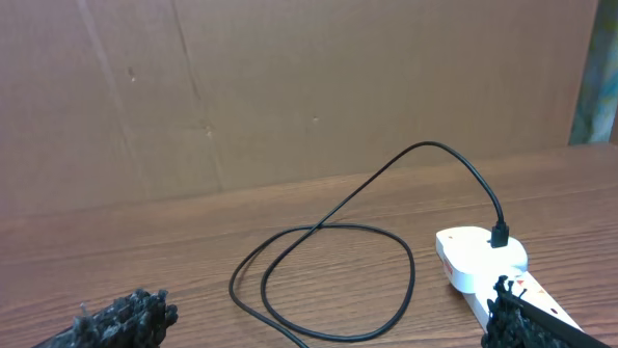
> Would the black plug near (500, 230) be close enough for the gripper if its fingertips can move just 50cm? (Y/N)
Y
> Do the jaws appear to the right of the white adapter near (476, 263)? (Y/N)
N
